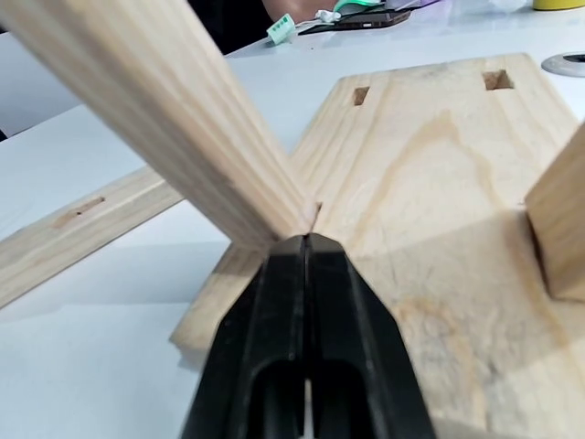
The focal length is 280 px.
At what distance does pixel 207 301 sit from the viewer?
0.099 m

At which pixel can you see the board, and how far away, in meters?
[429, 183], 0.118 meters

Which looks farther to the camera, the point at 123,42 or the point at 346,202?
the point at 346,202

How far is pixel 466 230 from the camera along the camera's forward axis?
9.7cm

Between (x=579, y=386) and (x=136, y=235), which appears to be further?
(x=136, y=235)

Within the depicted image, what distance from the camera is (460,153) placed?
0.127 metres

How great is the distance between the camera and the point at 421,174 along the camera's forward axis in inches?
4.83

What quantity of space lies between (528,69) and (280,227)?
0.199 m

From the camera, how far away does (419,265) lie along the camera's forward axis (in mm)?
92

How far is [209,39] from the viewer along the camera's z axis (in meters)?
0.077

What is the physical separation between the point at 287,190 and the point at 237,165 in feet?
0.083

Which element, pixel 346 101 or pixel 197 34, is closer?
pixel 197 34

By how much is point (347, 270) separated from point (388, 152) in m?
0.088

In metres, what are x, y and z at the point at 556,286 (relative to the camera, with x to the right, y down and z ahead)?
(0.073, 0.015, 0.077)

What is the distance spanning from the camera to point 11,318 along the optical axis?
0.140 metres

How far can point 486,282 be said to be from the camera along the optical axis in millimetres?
83

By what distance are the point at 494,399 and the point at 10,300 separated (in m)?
0.221

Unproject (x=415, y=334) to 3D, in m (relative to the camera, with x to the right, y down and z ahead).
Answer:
(0.033, 0.028, 0.077)
